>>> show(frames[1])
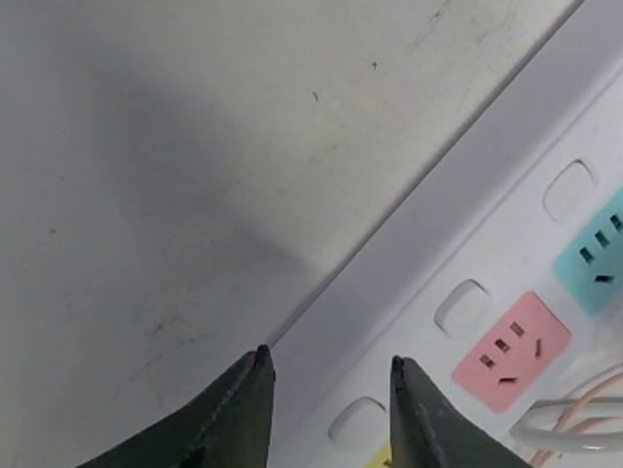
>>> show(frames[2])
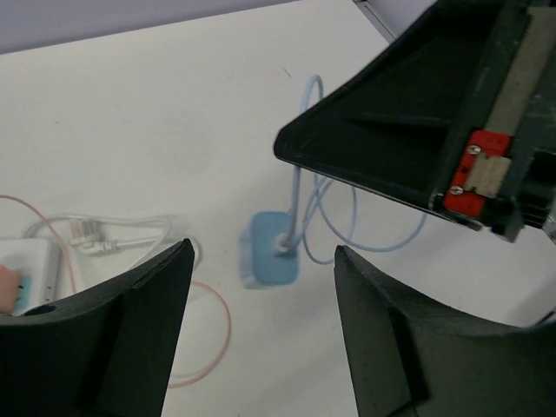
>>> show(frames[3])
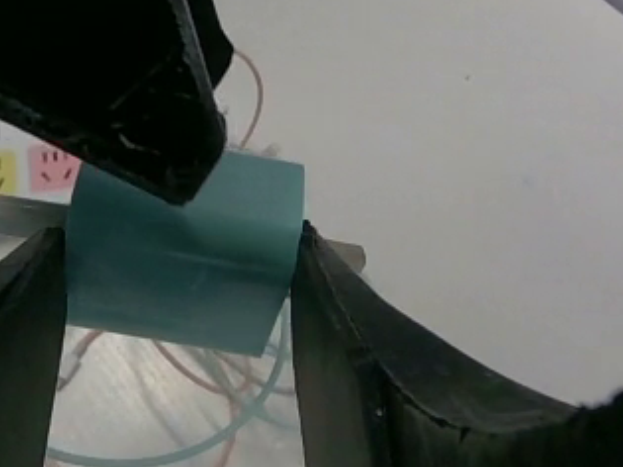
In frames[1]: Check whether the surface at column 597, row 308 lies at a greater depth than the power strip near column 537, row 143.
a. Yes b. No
a
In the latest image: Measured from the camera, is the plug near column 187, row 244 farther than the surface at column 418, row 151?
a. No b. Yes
a
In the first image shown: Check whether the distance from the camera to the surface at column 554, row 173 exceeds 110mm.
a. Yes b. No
a
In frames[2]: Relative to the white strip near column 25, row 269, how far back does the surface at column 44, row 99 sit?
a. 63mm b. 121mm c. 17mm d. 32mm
b
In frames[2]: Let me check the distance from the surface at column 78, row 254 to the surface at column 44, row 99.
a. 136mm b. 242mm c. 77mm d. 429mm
b
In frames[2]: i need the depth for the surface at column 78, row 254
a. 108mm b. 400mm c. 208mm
b
